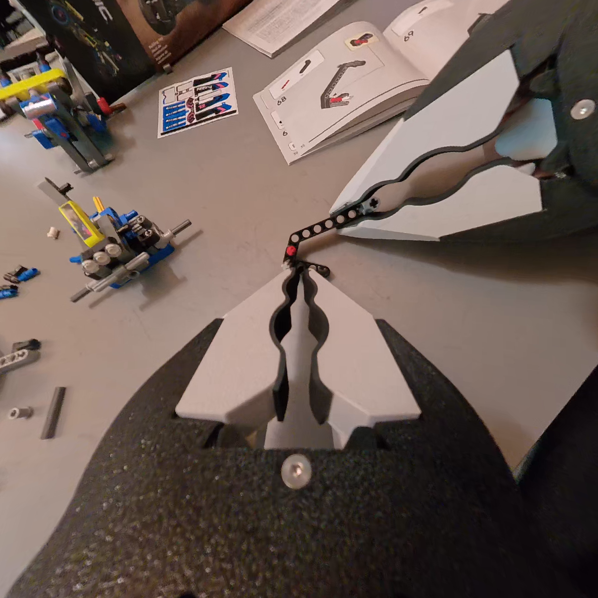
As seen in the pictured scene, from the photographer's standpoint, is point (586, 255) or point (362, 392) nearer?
point (362, 392)

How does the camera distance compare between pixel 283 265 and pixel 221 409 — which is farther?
pixel 283 265

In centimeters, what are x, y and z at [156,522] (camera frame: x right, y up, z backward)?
(-2.5, -3.9, -4.3)

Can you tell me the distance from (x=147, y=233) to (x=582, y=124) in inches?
9.08

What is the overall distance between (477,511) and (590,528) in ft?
0.432

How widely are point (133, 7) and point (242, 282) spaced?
300 mm

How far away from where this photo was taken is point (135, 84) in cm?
28.0

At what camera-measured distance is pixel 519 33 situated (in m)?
0.093

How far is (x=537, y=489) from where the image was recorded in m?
0.119

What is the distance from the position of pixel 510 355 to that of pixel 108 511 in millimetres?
177

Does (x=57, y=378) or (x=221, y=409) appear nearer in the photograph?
(x=221, y=409)

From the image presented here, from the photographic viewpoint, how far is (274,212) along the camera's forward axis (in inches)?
7.76

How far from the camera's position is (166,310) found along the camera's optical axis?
18.2cm

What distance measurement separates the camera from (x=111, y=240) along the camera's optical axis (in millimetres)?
153

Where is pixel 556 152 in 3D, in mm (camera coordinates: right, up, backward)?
(105, 60, -102)

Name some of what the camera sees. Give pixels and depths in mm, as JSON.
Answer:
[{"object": "sticker sheet", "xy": [197, 102], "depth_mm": 261}, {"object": "red pin", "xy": [291, 249], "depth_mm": 161}, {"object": "grey table", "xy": [226, 181], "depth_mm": 216}, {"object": "black bent beam", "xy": [318, 228], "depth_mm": 176}, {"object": "open instruction booklet", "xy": [339, 97], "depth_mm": 208}]

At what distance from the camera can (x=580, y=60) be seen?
8.7 centimetres

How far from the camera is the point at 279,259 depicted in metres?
0.182
